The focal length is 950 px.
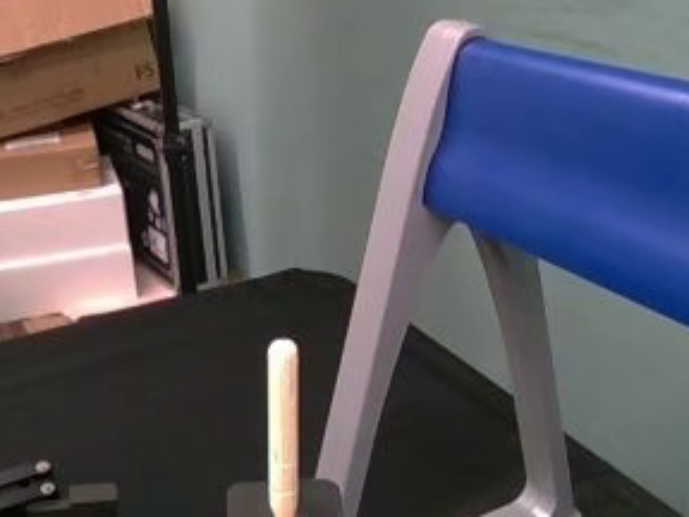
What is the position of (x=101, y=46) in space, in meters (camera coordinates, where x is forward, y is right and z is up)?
(1.713, -0.458, 0.399)

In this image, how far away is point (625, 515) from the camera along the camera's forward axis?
53.4cm

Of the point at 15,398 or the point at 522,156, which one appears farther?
the point at 15,398

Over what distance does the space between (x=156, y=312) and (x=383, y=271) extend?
0.399 m

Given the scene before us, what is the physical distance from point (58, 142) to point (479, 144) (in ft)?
4.822

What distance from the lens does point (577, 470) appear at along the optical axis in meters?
0.569

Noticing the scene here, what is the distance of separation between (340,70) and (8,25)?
0.689 m

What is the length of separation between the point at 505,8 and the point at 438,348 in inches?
16.73

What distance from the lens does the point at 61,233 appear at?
5.501ft

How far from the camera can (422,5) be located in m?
1.088

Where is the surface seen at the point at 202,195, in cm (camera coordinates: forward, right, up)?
(173.9, -26.7, 11.9)

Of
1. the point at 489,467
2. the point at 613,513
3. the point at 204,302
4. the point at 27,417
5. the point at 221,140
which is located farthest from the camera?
the point at 221,140

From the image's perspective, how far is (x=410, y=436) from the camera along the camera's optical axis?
0.603 m

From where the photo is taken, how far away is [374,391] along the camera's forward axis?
41.0 centimetres

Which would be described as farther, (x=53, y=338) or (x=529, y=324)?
(x=53, y=338)

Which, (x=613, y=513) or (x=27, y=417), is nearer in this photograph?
(x=613, y=513)

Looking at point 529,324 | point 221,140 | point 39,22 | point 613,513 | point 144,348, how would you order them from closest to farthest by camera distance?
point 529,324, point 613,513, point 144,348, point 39,22, point 221,140

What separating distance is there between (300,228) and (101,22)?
1.794 feet

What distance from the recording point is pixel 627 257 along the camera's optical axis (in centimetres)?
31.0

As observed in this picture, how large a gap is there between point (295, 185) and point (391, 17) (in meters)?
0.424

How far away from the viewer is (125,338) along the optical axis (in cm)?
72.0

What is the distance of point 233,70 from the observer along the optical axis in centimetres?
160.6

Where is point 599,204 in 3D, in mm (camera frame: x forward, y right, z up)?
(320, 82, 18)
